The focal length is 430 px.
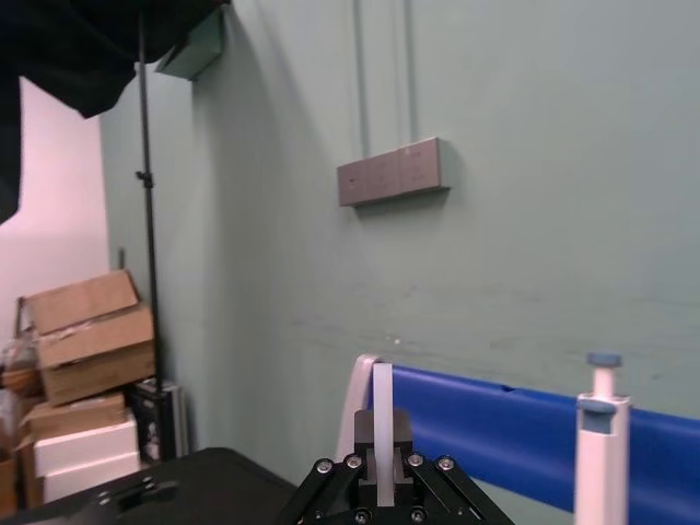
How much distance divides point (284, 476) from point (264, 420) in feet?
0.557

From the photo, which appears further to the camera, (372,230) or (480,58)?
(372,230)

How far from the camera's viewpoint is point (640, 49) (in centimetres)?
55.4

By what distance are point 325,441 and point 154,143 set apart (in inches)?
56.70

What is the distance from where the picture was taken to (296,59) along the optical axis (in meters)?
1.075

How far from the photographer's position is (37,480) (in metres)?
1.418

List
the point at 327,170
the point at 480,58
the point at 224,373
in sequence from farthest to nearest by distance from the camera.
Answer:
the point at 224,373 → the point at 327,170 → the point at 480,58

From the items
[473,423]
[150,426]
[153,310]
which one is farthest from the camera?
[150,426]

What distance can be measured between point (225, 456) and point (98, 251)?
6.675ft

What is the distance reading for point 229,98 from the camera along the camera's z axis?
1.332m

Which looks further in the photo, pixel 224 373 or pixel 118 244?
pixel 118 244

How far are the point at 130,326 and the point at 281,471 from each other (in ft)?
2.940

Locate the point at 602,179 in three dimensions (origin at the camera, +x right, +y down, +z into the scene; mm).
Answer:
(345, -125, 595)

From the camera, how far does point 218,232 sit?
1435mm

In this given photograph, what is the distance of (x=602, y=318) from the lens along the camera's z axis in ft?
1.983

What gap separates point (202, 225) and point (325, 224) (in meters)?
0.681

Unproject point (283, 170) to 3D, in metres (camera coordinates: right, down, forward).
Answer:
(-0.187, -0.264, 1.143)

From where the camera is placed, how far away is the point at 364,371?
393 mm

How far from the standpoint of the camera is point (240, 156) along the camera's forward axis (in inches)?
51.30

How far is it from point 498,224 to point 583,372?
259 mm

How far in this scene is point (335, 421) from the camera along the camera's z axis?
1.049 meters

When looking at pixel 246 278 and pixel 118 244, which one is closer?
pixel 246 278

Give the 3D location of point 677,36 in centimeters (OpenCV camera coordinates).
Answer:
(39.7, -28.7, 52.6)
